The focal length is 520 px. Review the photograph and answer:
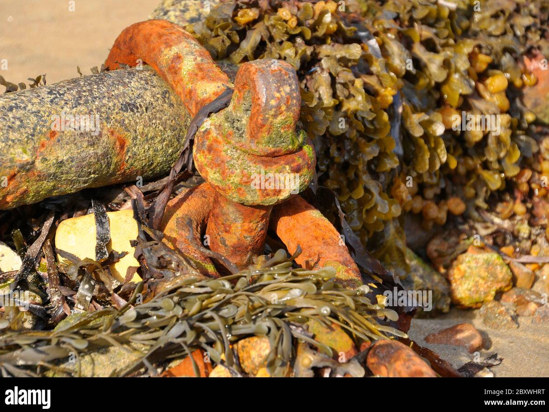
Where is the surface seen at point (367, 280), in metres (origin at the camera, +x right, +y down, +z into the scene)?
(0.43, 0.34, 2.42)

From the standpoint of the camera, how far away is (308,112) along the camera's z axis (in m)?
2.25

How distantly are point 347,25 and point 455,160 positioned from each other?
52.3 inches

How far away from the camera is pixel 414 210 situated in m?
4.12

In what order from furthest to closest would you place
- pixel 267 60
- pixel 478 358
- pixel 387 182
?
pixel 387 182, pixel 478 358, pixel 267 60

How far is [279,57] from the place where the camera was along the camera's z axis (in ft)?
10.5

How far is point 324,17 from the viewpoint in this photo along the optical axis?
338 centimetres

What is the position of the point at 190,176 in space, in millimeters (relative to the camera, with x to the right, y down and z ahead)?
(-392, -138, 2437)

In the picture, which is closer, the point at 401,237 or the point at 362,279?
the point at 362,279

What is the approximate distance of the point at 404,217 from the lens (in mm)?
4031

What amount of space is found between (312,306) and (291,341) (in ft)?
0.53

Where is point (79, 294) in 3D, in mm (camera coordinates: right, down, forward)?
(-820, 371, 2208)

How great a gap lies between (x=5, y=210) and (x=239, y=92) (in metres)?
1.40

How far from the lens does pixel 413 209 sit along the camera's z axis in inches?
162

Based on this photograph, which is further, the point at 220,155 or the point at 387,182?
the point at 387,182

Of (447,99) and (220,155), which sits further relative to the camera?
(447,99)

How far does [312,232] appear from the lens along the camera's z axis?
220cm

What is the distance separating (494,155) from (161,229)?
3.03 meters

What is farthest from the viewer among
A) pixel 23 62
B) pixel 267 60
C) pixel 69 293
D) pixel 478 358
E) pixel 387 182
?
pixel 23 62

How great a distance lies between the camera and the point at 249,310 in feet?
5.72

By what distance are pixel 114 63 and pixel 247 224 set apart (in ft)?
4.92

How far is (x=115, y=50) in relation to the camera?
299cm

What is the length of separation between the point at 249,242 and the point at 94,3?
24.5ft
